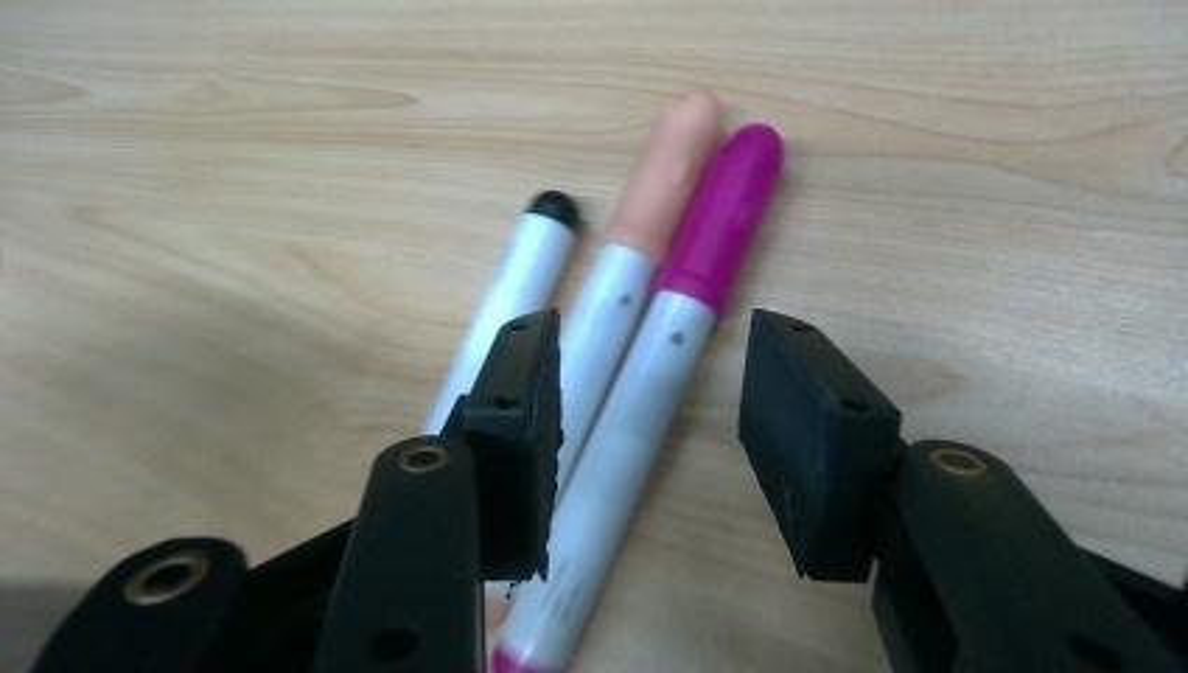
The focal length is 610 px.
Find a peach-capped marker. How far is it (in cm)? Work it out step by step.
Pixel: (651, 180)
Edges: (589, 274), (648, 300)
Apparent size = √((648 − 589)² + (300 − 274)²) = 64 px
True size ≈ 1.5 cm
Depth = focal length × true size ÷ apparent size = 610 × 1.5 ÷ 64 = 14.3 cm
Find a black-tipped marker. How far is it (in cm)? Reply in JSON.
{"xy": [525, 264], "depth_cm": 14.9}
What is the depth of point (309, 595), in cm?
6.4
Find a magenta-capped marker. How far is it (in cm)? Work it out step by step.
Pixel: (701, 264)
Edges: (692, 200), (754, 226)
Apparent size = √((754 − 692)² + (226 − 200)²) = 67 px
True size ≈ 1.5 cm
Depth = focal length × true size ÷ apparent size = 610 × 1.5 ÷ 67 = 13.7 cm
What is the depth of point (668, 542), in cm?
13.2
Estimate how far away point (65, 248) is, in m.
0.23
